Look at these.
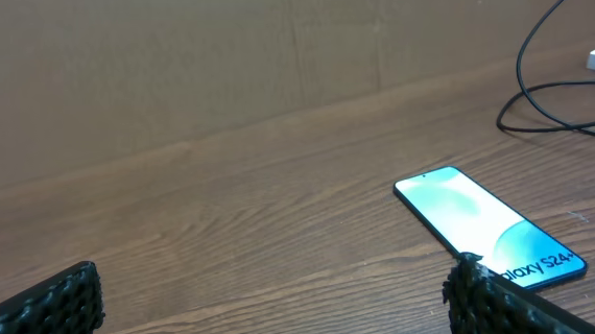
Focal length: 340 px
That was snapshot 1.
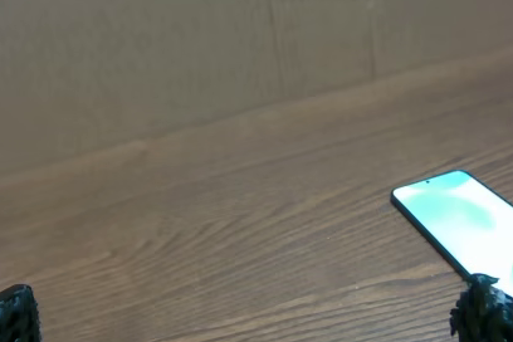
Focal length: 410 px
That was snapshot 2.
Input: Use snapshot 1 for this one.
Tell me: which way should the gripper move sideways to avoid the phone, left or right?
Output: left
